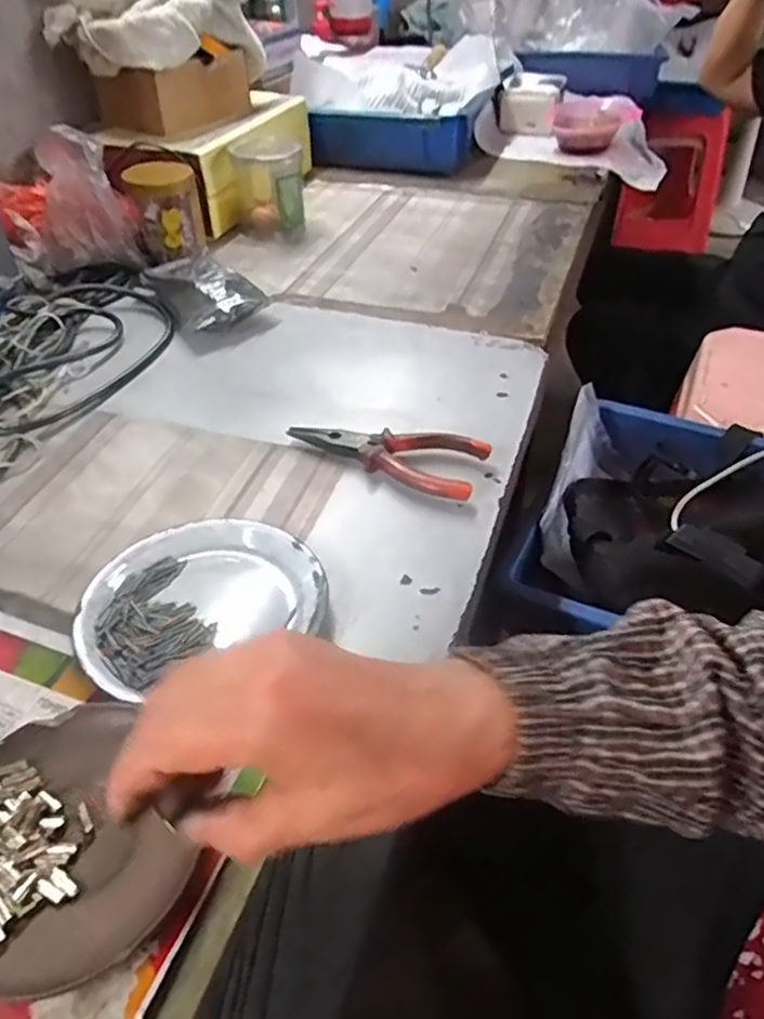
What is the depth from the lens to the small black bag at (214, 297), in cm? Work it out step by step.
Edges: (142, 272), (269, 300)
True size parallel to the image plane: about 12.7 cm
Size in the image = sqrt((269 - 142)^2 + (300 - 272)^2) = 130 px
Focal length: about 670 px
Depth = focal length * true size / size in the image = 670 * 12.7 / 130 = 65.5 cm
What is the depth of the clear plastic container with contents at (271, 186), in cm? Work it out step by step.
Edges: (266, 137), (266, 233)
True size parallel to the image plane: about 11.4 cm
Size in the image = 233 - 137 = 96 px
Depth = focal length * true size / size in the image = 670 * 11.4 / 96 = 79.6 cm
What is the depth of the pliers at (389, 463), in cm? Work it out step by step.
Edges: (293, 438), (469, 483)
True size parallel to the image plane: about 13.0 cm
Size in the image = sqrt((469 - 293)^2 + (483 - 438)^2) = 182 px
Depth = focal length * true size / size in the image = 670 * 13.0 / 182 = 47.9 cm
